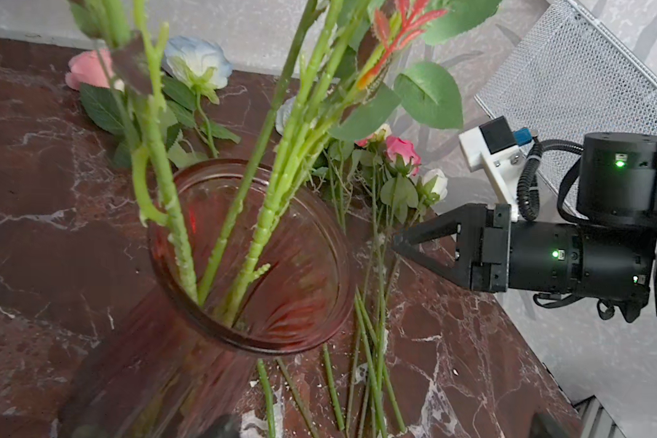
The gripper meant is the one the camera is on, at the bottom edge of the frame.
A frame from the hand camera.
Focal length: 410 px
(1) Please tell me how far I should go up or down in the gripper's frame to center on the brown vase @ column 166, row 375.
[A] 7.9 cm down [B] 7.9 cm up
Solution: [A]
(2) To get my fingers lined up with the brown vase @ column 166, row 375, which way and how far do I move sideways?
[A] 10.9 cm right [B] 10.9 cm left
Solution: [B]
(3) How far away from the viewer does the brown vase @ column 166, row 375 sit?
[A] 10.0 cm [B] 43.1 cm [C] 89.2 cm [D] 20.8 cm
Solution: [D]
